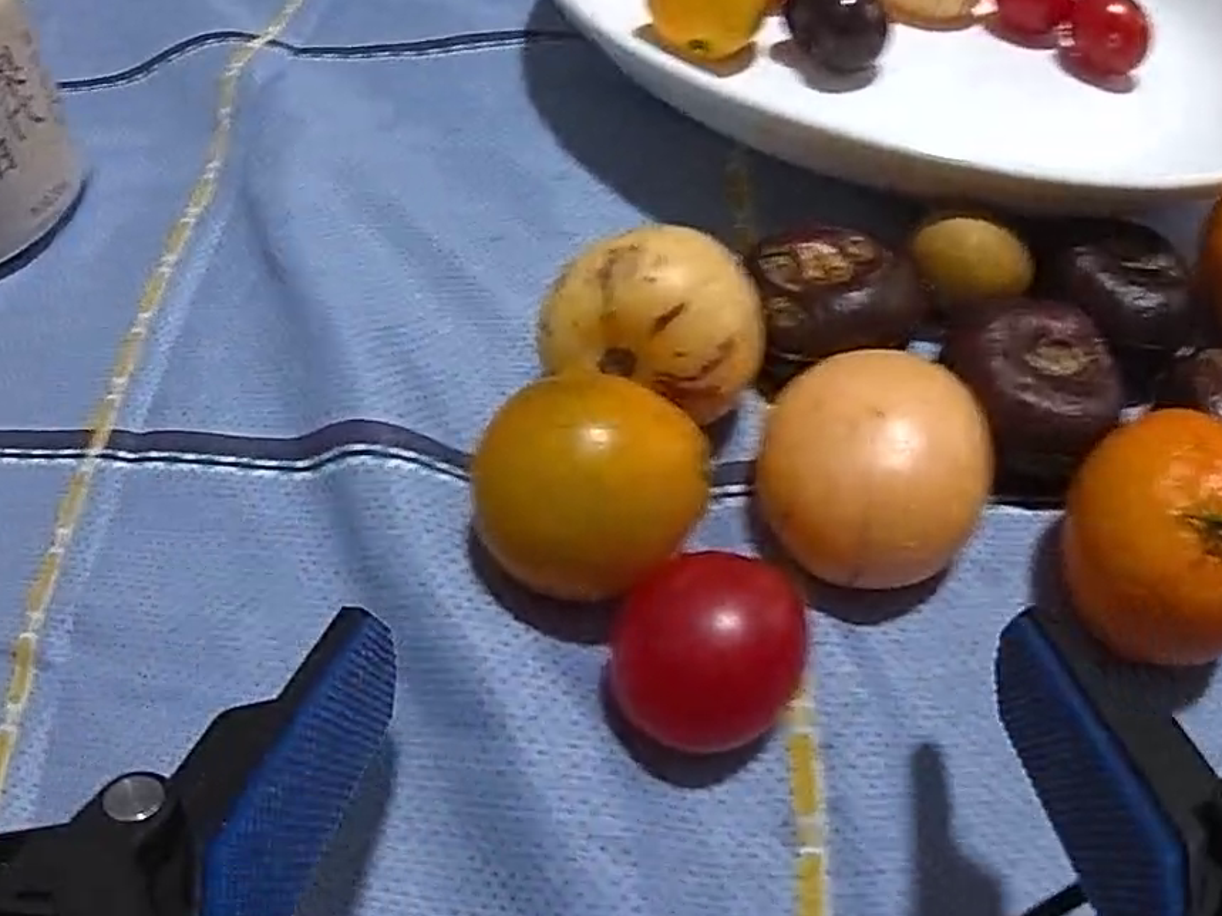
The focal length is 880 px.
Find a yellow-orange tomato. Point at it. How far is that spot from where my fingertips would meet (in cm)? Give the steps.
Where the fingertips would meet: pixel (691, 620), depth ≈ 13.1 cm
Yellow-orange tomato: pixel (591, 471), depth ≈ 13.1 cm
Ahead = object depth - fingertip depth = 13.1 - 13.1 = 0.0 cm
Right of the fingertips ≈ -1.5 cm
Down from the fingertips ≈ -2.3 cm
Distance = sqrt(ahead^2 + right^2 + down^2) = sqrt(0.0^2 + (-1.5)^2 + (-2.3)^2) = 2.7 cm
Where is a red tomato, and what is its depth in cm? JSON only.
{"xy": [709, 645], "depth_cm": 12.3}
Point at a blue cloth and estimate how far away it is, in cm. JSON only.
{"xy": [37, 517], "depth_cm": 15.3}
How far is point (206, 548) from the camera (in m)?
0.153
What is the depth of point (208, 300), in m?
0.193
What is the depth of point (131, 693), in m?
0.131
